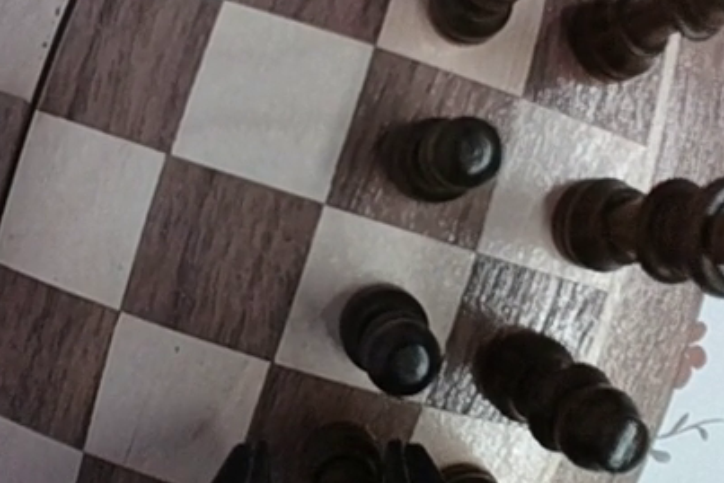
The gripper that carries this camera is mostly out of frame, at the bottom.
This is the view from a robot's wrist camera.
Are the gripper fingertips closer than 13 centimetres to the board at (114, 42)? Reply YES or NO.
YES.

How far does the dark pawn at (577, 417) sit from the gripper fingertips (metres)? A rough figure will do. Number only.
0.04

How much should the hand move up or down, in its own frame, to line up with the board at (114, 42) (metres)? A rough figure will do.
up: 0.06

